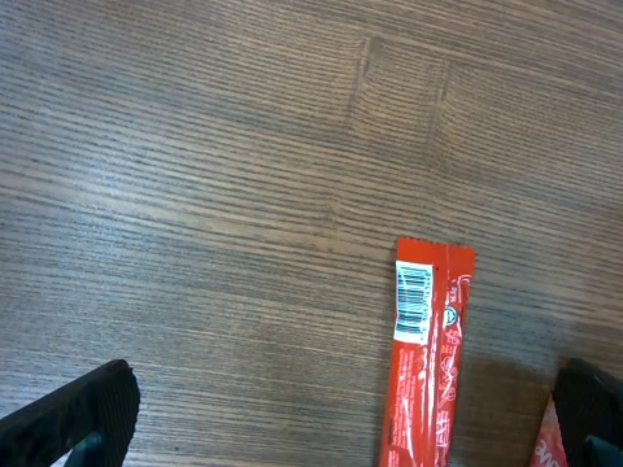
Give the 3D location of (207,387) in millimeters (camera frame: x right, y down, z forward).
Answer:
(-41, 61, 171)

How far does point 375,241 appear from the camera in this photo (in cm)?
17.6

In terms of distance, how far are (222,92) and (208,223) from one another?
5.2 centimetres

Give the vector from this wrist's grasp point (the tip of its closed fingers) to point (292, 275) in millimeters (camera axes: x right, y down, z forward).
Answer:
(-15, -17, 78)

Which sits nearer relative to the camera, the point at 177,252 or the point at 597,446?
the point at 597,446

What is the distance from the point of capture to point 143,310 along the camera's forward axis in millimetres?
169

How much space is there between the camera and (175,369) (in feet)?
0.56

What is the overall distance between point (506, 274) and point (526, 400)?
0.06m

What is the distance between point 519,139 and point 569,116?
2.8 cm

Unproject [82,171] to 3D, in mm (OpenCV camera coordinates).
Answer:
(-86, -23, 167)

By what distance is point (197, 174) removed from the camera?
171 millimetres

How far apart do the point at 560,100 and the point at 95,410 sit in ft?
0.68

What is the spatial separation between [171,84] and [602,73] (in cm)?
19.2

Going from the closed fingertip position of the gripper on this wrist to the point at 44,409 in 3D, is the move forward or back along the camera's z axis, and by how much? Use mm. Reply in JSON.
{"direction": "back", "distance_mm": 21}

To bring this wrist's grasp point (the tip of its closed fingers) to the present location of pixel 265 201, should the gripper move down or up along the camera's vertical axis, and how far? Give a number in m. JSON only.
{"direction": "up", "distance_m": 0.047}

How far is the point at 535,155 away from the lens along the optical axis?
182mm

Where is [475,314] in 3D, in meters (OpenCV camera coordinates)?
(0.072, 0.036, 0.179)

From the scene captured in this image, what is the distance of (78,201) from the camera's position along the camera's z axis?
167mm

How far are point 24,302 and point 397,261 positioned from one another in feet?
0.47

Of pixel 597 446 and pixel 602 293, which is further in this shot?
pixel 602 293

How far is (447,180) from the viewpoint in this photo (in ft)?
0.58

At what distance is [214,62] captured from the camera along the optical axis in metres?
0.17

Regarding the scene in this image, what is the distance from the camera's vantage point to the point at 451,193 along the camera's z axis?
179 millimetres

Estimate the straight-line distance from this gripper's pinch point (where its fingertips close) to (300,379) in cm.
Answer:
8.4

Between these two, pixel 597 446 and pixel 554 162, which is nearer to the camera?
pixel 597 446
